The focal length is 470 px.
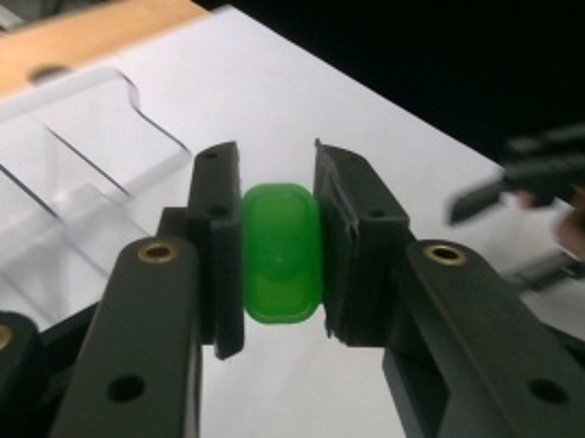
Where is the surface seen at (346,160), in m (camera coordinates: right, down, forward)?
(0.012, -0.013, 0.107)

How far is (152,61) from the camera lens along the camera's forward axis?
43.8 cm

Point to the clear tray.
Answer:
(18, 186)

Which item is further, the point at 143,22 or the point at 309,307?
the point at 143,22

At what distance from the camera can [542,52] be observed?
826mm

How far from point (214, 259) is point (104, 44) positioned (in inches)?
17.89

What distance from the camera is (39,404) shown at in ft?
0.199

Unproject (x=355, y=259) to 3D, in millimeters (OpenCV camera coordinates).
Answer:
(11, 8, 88)

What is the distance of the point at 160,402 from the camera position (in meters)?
0.050

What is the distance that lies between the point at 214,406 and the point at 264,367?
1.49 inches

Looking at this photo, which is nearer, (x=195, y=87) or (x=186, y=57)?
(x=195, y=87)

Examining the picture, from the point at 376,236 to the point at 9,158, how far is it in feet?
0.846

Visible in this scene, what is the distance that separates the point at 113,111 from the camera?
27.7 cm

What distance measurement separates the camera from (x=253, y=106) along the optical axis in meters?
0.443

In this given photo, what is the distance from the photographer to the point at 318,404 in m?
0.263

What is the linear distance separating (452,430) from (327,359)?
0.229 meters

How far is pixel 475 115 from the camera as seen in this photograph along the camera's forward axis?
913mm

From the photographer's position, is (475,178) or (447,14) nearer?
(475,178)
